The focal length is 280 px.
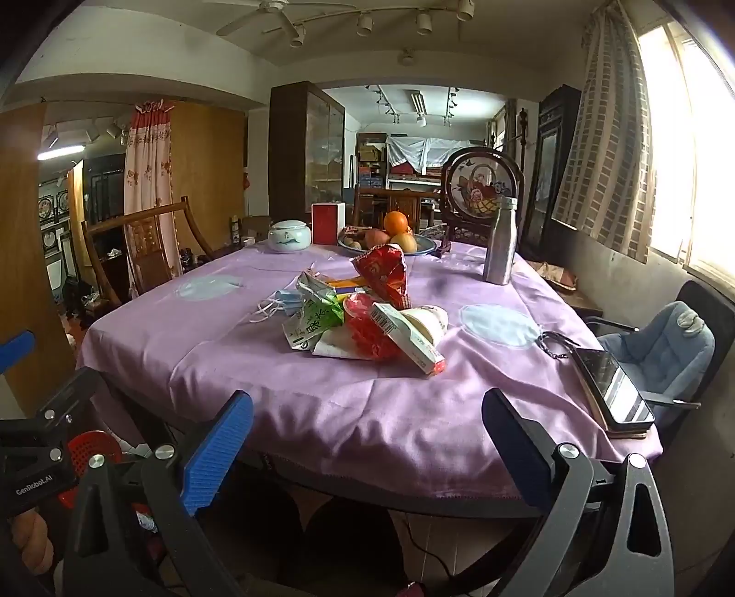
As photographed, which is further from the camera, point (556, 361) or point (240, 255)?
point (240, 255)

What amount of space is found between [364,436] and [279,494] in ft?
1.151

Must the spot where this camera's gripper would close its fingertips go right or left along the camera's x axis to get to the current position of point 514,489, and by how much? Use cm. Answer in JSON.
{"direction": "right", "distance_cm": 13.1}

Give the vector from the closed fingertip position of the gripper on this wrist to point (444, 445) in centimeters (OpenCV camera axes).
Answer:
(6.4, 7.9, 9.3)

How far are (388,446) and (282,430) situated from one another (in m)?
0.102

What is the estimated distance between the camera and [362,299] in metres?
0.397

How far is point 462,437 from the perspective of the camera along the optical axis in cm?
22.6

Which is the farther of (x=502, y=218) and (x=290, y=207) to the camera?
(x=290, y=207)

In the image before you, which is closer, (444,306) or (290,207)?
(444,306)

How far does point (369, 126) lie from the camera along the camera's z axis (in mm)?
4781

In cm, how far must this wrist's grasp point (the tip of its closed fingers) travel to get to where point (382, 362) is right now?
21.2

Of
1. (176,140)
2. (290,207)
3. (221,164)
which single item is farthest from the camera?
(290,207)

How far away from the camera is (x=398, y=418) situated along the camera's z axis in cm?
24.7

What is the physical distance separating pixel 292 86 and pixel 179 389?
297.5cm

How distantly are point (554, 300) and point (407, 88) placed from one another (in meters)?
3.826

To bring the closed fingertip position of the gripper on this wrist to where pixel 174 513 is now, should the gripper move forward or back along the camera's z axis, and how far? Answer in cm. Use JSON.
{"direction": "back", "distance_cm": 8.7}

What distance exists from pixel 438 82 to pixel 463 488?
119.50 inches

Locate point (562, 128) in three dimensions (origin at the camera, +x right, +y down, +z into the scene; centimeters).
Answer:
(129.0, -123.5, 125.9)

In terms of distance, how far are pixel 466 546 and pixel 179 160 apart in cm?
286.5

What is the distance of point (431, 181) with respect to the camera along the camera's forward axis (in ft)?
16.312

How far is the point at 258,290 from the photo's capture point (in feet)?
1.795

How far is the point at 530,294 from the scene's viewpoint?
1.876 feet

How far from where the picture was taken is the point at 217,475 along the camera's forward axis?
7.4 centimetres

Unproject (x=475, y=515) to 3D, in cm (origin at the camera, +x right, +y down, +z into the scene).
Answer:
(11.5, 21.9, 23.3)

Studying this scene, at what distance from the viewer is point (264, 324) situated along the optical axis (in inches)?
16.37

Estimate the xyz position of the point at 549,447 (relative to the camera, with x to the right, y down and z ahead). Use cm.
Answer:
(5.6, 4.2, 6.7)

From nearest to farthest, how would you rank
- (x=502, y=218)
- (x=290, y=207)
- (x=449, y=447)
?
1. (x=449, y=447)
2. (x=502, y=218)
3. (x=290, y=207)
